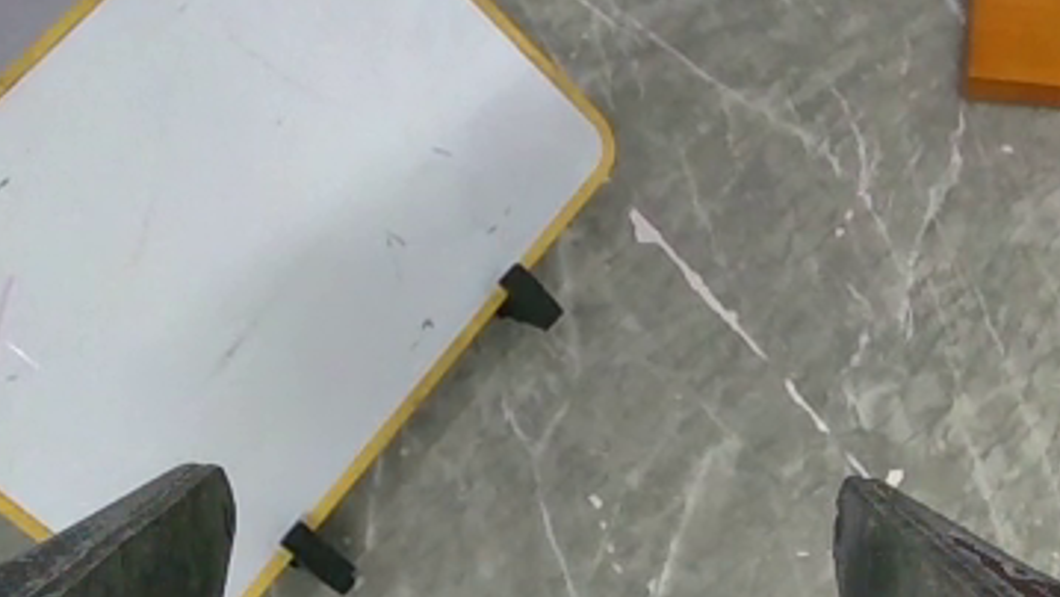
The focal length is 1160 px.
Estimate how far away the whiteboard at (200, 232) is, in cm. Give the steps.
True size ~ 20.8 cm
Edges: (28, 60), (395, 428)
Size in the image = sqrt((395 - 28)**2 + (428 - 60)**2) = 520 px
Depth = focal length * true size / size in the image = 1160 * 20.8 / 520 = 46.4 cm
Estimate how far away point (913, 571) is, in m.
0.12
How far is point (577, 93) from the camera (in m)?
0.54
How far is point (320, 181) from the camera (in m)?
0.49
